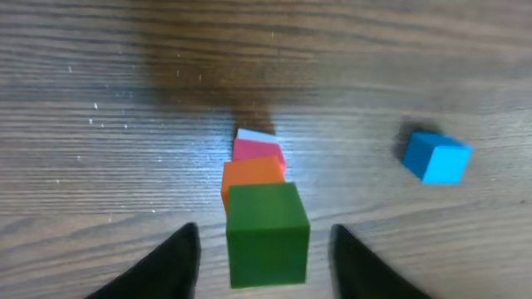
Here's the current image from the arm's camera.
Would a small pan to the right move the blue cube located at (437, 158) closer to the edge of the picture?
no
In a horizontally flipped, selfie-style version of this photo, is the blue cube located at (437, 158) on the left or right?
left
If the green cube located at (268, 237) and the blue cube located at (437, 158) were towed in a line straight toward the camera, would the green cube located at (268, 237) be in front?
yes
